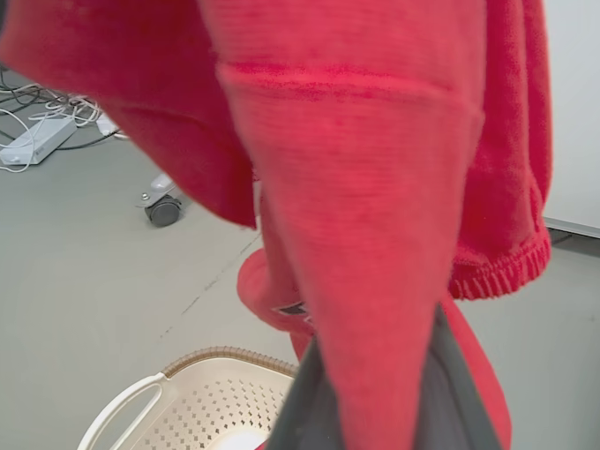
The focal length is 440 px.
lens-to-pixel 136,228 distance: 37 inches
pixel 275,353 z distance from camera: 26 inches
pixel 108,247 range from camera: 35 inches
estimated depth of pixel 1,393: 27 inches
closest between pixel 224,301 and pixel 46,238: Pixel 224,301
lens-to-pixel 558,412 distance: 20 inches
